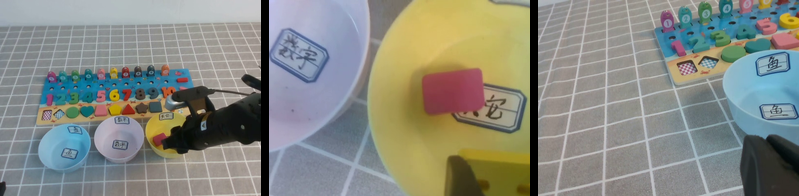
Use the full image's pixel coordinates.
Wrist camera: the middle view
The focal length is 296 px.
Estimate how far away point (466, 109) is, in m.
0.164
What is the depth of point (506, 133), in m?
0.170
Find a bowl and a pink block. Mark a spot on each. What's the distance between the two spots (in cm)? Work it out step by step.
Bowl: pixel (403, 147), depth ≈ 15.8 cm
Pink block: pixel (453, 91), depth ≈ 16.5 cm
Gap across the image ≈ 4.2 cm
Depth gap = 16.5 - 15.8 = 0.7 cm
Total distance = sqrt(gap across the image^2 + depth gap^2) = sqrt(4.2^2 + 0.7^2) = 4.3 cm
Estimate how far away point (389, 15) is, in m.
0.188
